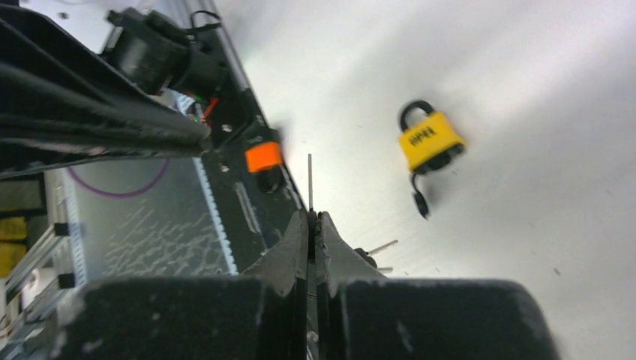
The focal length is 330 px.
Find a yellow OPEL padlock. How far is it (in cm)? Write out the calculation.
Position in the image: (431, 142)
Endpoints: (408, 162), (464, 147)
Apparent size = √((464 - 408)² + (162 - 147)²) = 58 px
Actual size ≈ 4.6 cm
Depth = focal length · actual size / apparent size = 330 · 4.6 / 58 = 26.2 cm
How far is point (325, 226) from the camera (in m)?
0.120
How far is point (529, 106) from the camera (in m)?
0.257
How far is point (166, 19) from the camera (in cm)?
35.4
